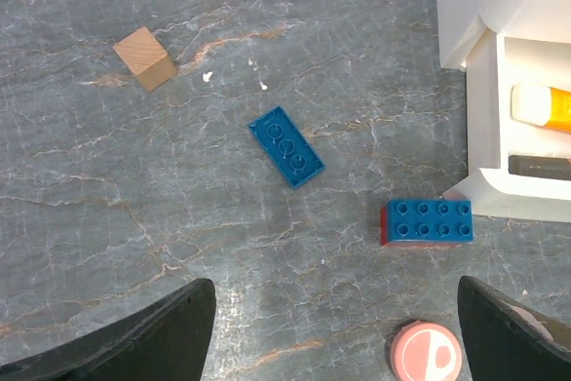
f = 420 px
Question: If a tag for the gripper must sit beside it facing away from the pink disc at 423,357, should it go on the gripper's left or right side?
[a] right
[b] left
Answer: [b]

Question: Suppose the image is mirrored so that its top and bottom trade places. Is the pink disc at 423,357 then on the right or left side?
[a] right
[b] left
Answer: [a]

